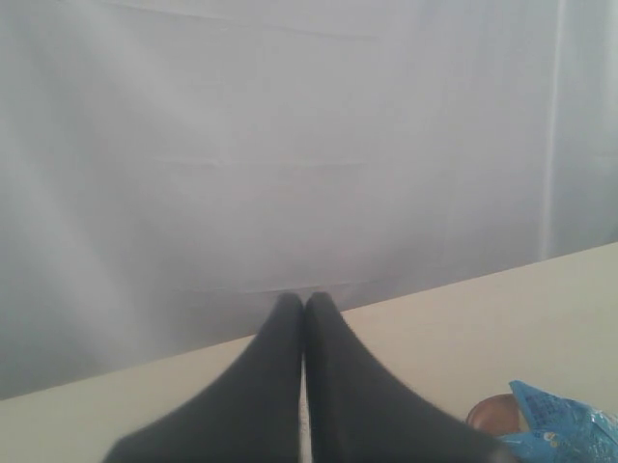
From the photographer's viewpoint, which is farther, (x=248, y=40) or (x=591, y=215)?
(x=591, y=215)

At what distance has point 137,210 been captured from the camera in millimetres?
889

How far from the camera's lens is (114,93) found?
0.830m

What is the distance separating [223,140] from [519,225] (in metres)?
0.767

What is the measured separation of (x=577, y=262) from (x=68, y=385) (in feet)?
2.873

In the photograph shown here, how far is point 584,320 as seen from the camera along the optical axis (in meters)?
0.710

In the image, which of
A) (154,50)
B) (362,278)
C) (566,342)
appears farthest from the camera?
(362,278)

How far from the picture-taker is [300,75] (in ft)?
3.036

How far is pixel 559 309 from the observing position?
0.745 metres

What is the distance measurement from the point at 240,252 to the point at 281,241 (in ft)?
0.290

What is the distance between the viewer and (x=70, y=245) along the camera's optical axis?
86.0cm

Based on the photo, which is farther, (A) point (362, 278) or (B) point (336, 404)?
(A) point (362, 278)

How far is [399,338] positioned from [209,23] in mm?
625

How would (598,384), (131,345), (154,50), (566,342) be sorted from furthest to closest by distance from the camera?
1. (131,345)
2. (154,50)
3. (566,342)
4. (598,384)

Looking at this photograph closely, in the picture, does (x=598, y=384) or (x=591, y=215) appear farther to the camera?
(x=591, y=215)

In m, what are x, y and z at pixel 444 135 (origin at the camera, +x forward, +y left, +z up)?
(1.051, -0.302, 0.164)

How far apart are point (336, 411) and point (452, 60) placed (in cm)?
103.4

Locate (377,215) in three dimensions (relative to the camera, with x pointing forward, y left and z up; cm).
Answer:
(106.5, -15.6, -1.2)

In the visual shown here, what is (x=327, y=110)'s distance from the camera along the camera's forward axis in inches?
37.81

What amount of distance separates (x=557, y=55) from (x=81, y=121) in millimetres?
976

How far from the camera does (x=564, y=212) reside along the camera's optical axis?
1.230 metres

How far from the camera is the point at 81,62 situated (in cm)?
80.3

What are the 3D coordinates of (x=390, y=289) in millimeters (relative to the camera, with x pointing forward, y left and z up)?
(1137, -199, -191)
